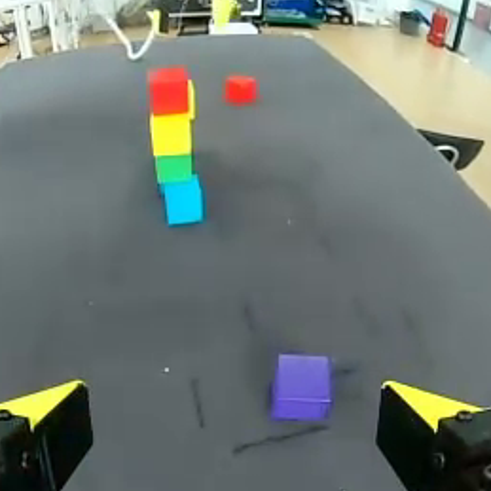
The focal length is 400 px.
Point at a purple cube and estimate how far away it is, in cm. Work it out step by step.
Pixel: (304, 383)
Edge pixels: (272, 386), (333, 390)
Size in pixels = √((333 − 272)² + (390 − 386)²) = 61 px
True size ≈ 3.3 cm
Distance = focal length × true size ÷ size in pixels = 400 × 3.3 ÷ 61 = 21.6 cm
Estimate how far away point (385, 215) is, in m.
0.361
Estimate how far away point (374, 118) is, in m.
0.506
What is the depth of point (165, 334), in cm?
26.3
